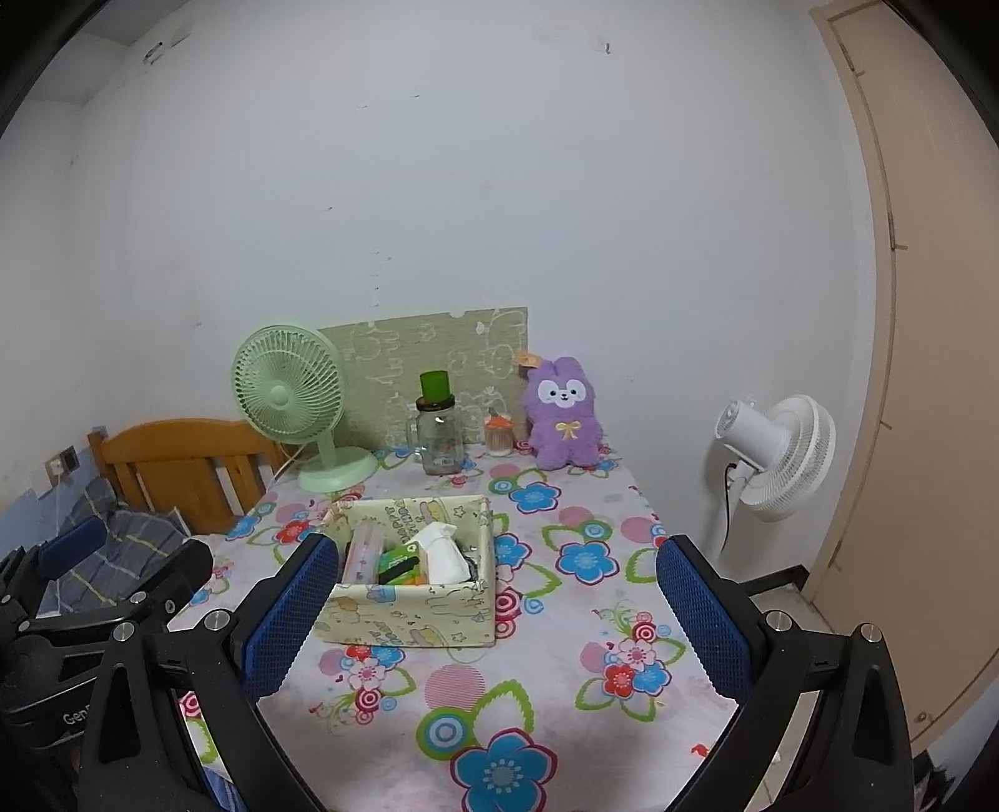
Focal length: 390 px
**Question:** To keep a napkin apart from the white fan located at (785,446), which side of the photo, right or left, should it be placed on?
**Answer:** left

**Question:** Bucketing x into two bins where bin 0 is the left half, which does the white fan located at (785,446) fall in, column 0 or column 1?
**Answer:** column 1

